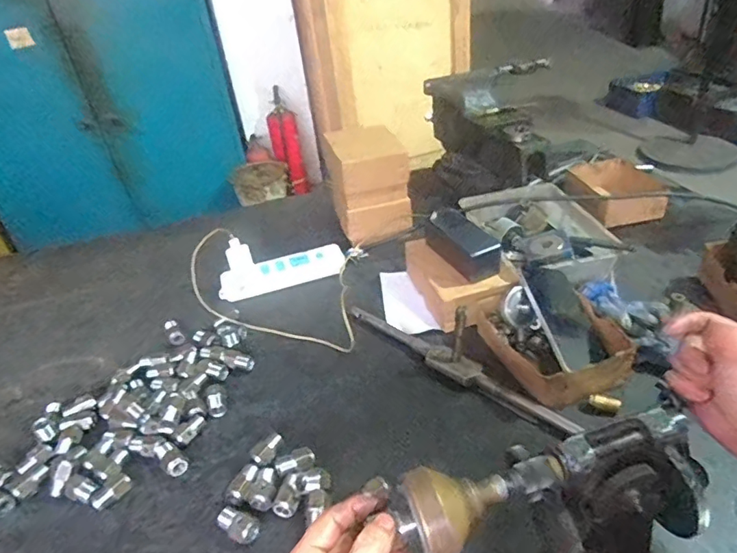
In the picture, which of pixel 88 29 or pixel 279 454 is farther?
pixel 88 29

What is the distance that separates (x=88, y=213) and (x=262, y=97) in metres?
0.949

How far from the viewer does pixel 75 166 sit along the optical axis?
2.258 metres

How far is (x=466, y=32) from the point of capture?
7.497 feet

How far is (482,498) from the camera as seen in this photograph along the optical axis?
353 millimetres

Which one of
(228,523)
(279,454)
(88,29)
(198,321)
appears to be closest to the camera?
(228,523)

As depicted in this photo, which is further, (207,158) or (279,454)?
(207,158)

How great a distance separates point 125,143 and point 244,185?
20.52 inches

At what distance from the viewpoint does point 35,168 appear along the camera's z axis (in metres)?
2.222

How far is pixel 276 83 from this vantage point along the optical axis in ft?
7.819

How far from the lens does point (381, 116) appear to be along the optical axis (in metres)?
2.347

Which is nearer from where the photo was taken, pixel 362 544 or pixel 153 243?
pixel 362 544

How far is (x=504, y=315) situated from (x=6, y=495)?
0.631m

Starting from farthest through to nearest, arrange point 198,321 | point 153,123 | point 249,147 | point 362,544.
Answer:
point 249,147, point 153,123, point 198,321, point 362,544

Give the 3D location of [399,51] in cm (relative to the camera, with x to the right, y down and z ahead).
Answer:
(13.1, -94.4, 218.6)

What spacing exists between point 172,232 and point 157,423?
0.583 meters

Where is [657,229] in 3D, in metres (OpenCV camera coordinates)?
(0.520, -0.084, 0.937)

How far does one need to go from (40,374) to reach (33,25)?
1700 millimetres

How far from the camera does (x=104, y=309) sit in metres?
0.904

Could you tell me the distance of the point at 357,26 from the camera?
6.766ft

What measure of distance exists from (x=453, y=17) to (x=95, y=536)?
88.43 inches

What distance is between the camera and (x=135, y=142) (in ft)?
7.315

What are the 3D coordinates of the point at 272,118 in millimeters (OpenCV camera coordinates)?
(-454, -745, 2459)
